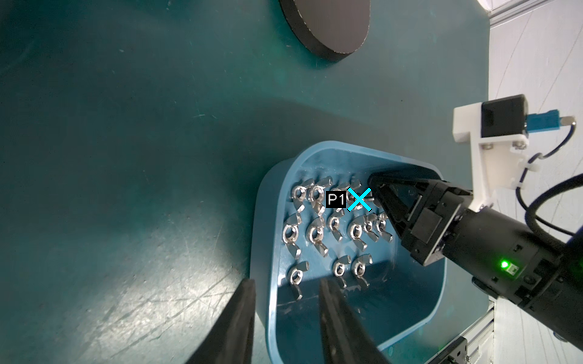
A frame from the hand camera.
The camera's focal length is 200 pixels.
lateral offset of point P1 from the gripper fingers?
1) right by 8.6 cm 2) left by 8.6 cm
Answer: 1
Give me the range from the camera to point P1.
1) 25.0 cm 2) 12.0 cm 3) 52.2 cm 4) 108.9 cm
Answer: 1
